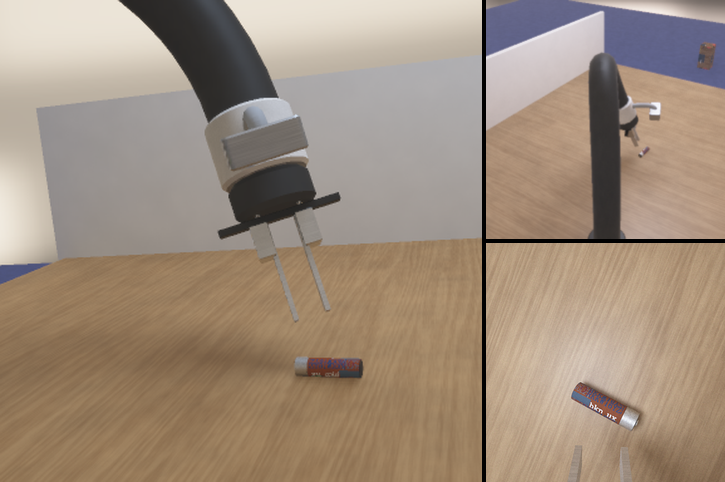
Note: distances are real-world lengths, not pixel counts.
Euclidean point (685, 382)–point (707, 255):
93 millimetres
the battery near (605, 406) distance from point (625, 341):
51 millimetres
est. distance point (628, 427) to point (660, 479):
47 millimetres
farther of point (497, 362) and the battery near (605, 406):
Point (497, 362)
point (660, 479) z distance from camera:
158 millimetres
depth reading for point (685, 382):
157 millimetres
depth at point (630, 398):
165 millimetres
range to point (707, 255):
158 millimetres
